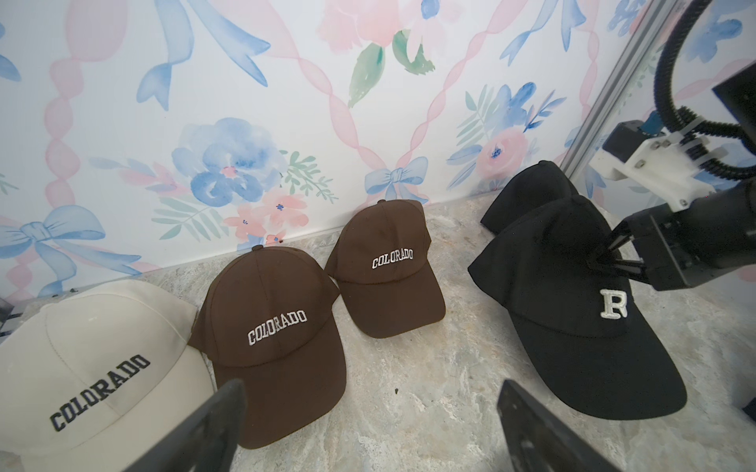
Q: To make the black cap at <597, 353>'s bounding box enclose the brown cap at <379, 268> as well, do you extend it on the left or right side?
A: left
Q: If I put my fingers on the right side of the black cap at <597, 353>, from the camera's view, are they between the black cap at <597, 353> and the brown cap at <379, 268>?
A: no
